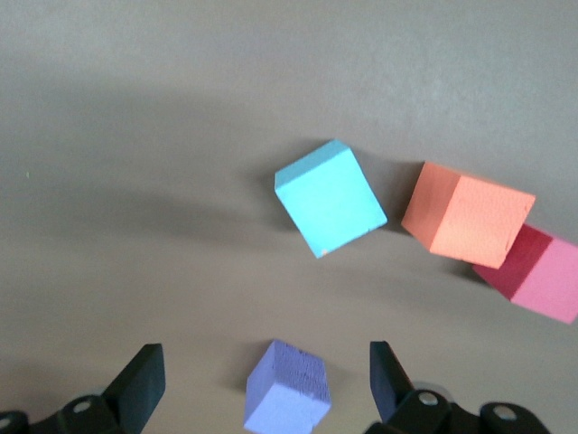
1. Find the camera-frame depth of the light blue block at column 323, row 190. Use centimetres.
24.2
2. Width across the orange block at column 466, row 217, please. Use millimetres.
81
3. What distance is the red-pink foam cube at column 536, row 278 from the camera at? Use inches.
10.6
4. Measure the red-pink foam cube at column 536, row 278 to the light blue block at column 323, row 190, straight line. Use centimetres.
18.2
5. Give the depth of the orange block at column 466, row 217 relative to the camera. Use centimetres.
24.8
